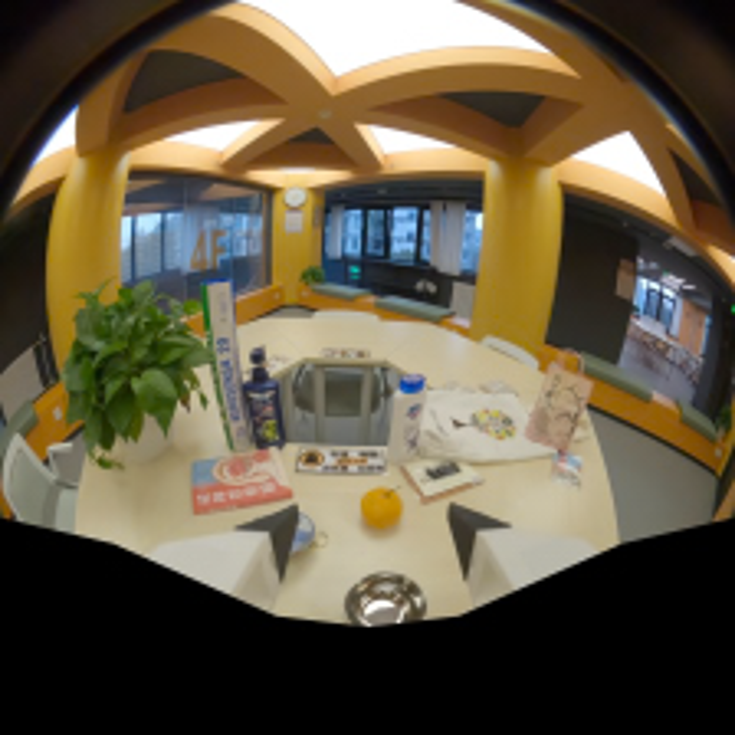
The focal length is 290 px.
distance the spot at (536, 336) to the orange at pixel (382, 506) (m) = 2.840
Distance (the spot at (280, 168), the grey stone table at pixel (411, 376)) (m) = not visible
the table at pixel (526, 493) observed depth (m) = 0.506
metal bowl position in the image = (385, 598)
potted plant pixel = (132, 365)
